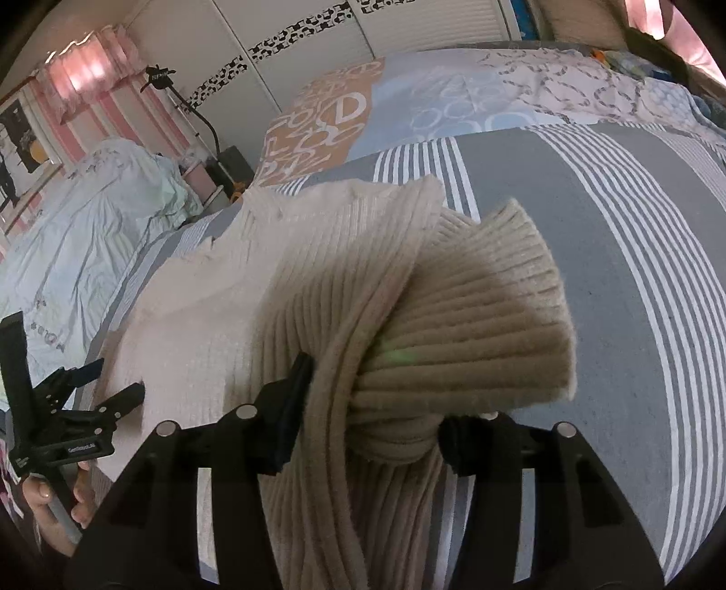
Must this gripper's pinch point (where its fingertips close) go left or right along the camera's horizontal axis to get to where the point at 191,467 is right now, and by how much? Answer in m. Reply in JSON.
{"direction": "left", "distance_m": 0.052}

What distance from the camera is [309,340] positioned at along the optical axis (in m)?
0.119

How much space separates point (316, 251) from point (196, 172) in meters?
2.422

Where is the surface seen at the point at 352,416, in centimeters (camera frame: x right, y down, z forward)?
(-0.3, 3.9, 8.1)

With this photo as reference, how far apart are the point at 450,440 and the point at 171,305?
26.2cm

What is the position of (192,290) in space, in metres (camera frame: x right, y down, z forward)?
(-0.161, -0.001, 0.229)

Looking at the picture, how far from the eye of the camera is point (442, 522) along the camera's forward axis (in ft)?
0.270

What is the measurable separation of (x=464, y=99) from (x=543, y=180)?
0.624 metres

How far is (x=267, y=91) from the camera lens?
71.46 inches

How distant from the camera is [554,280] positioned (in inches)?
3.19

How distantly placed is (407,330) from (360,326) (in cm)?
1.6

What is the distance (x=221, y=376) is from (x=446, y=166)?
0.766 ft

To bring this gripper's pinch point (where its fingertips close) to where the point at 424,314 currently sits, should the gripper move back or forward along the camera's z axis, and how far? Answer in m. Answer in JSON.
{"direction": "back", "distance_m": 0.037}

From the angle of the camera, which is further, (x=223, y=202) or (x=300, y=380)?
(x=223, y=202)

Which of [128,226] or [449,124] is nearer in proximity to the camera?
[449,124]

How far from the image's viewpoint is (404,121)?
0.677 metres

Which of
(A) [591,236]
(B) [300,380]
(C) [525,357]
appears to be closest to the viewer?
(C) [525,357]

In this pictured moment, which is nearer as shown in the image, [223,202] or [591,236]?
[591,236]

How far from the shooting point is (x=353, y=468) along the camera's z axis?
0.087 meters

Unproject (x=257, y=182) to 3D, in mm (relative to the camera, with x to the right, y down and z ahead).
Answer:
(-416, -426, 985)

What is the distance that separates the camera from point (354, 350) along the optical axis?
8.8cm

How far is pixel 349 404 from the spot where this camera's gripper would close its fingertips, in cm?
4.8

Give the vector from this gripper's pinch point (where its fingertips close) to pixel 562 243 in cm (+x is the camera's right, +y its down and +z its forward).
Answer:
(11.8, -6.5, 0.5)

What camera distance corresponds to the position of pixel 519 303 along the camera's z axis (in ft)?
0.256

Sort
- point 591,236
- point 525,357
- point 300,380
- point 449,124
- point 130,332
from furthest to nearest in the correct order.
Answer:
point 449,124, point 130,332, point 591,236, point 300,380, point 525,357

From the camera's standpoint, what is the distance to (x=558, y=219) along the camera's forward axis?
0.473 feet

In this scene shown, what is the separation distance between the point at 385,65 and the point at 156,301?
150.5cm
